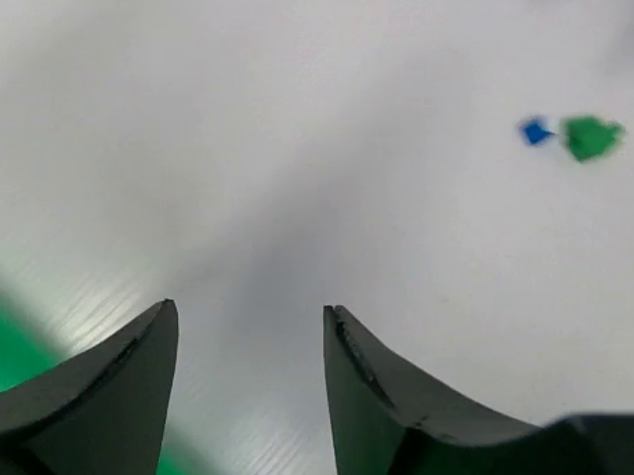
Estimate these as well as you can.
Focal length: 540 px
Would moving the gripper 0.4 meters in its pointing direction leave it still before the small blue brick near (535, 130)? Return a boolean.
false
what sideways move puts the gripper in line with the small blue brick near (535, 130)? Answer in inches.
7.2 inches right
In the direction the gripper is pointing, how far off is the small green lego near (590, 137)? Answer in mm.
about 218 millimeters
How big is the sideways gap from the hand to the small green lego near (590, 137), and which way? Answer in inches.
8.9 inches right
